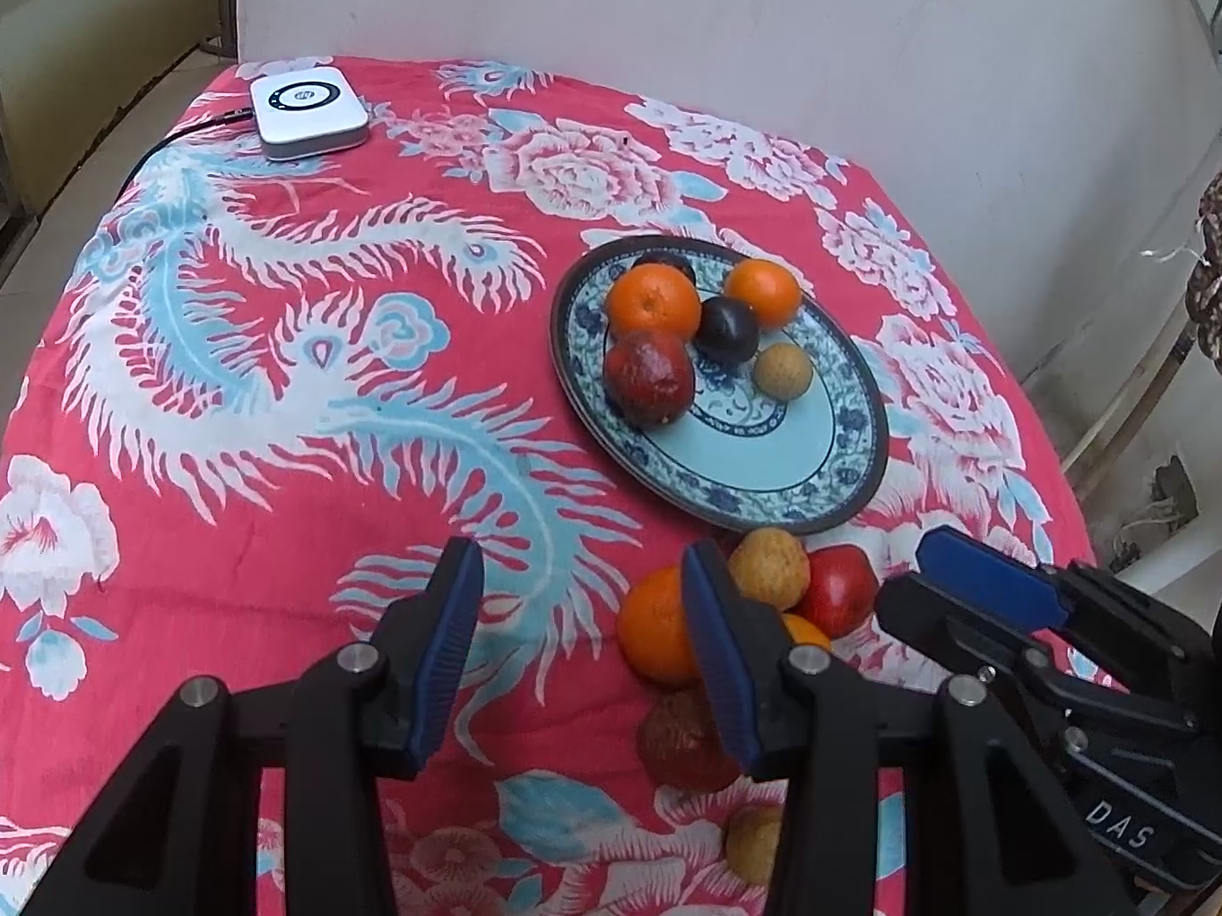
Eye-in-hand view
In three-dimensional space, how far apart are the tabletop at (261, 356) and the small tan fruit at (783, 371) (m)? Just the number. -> 0.192
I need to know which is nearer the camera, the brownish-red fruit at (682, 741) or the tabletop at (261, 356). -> brownish-red fruit
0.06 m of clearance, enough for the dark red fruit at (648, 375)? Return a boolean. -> True
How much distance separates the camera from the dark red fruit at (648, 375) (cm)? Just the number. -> 16.9
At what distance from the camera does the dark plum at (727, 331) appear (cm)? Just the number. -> 20.5
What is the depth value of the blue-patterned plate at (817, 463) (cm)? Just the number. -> 20.1
